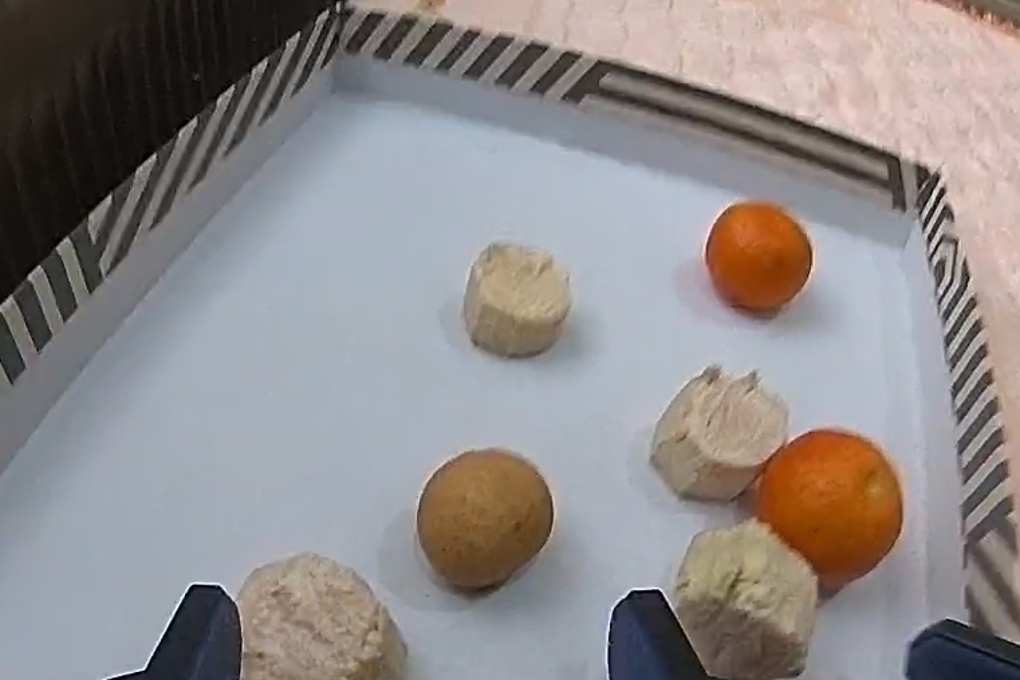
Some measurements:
**To pass between the brown ball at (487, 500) and the pale cut chunk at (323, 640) without going around either, which side of the brown ball should the fingers skim past, left or right?
(A) left (B) right**
(A)

**If this image loads line by line from the bottom up, which of the brown ball or the pale cut chunk appears on screen first?
(A) the pale cut chunk (B) the brown ball**
(A)

**If an outpainting tool extended the scene outward past the brown ball, away from the pale cut chunk, which border would grow, left or right?
(A) right (B) left**
(A)

**Suppose you tipped the photo onto its side so its top edge faced right. Which of the pale cut chunk or the brown ball would sit nearer the right edge?
(A) the pale cut chunk (B) the brown ball**
(B)

**Splitting the image down the middle, would the right piece hold less or more of the shallow white tray at (241, 368) than the left piece?
(A) less (B) more**
(A)

**Sliding the shallow white tray at (241, 368) straight sideways out of the frame, which way is the longer trip, left or right?
(A) left (B) right**
(B)

